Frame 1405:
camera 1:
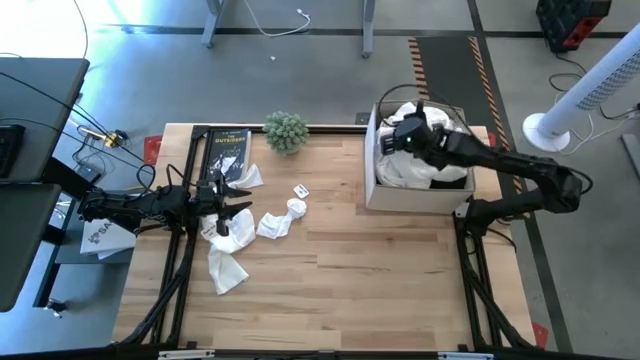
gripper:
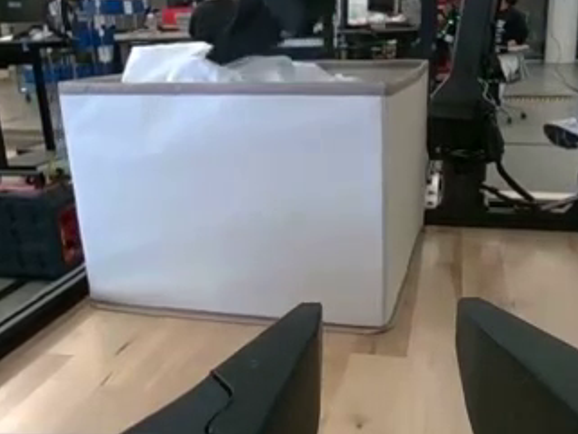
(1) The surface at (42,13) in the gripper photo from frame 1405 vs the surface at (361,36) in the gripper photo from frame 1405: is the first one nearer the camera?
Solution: No
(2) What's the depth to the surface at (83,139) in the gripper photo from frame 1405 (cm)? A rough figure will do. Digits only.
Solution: 51
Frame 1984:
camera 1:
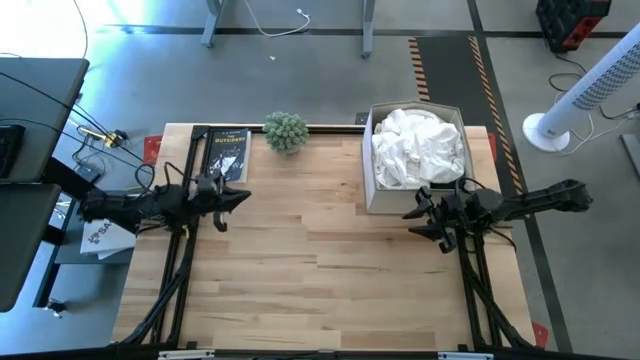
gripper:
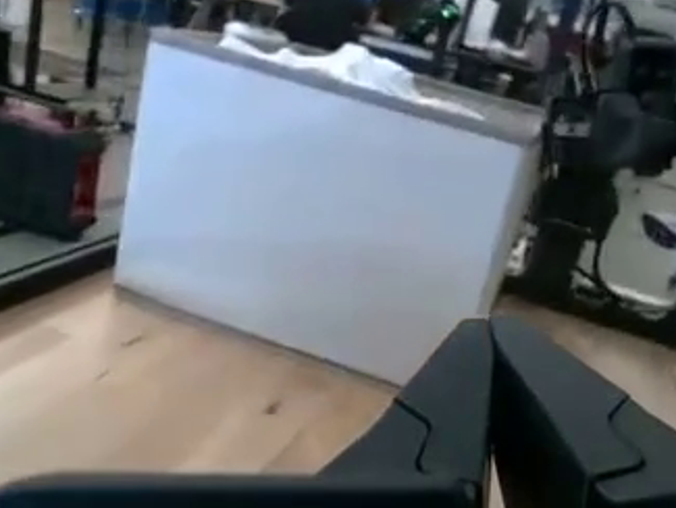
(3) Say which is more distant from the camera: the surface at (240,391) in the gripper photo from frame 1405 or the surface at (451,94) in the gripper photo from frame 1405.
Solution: surface at (451,94) in the gripper photo from frame 1405
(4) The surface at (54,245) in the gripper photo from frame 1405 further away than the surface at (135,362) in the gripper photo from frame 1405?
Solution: Yes
